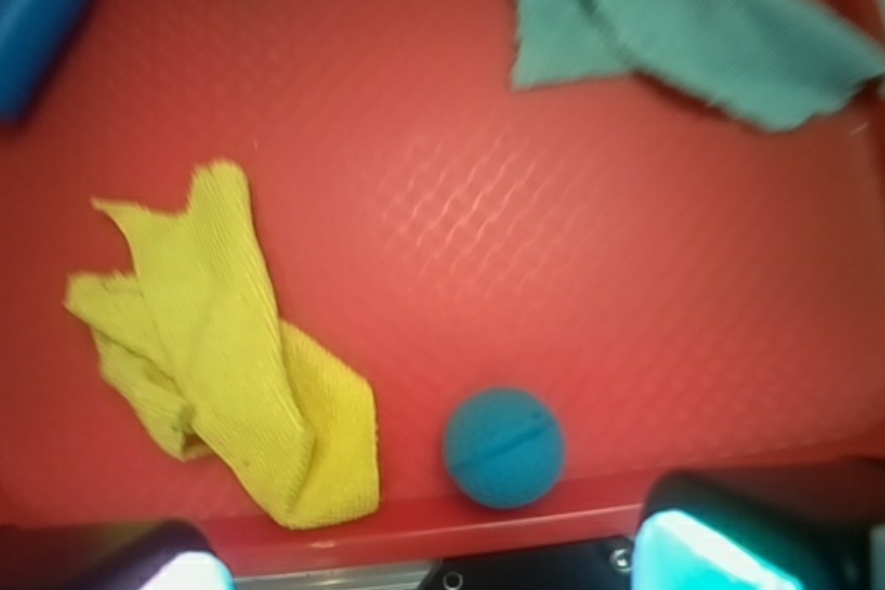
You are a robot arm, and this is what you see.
I'm about to grab the ball. How wide is it?
A: 6.4 cm
B: 4.0 cm
C: 2.5 cm
D: 1.6 cm
Answer:
B
Checking: how far is the ball from my camera right now?
A: 31.2 cm
B: 17.5 cm
Answer:
B
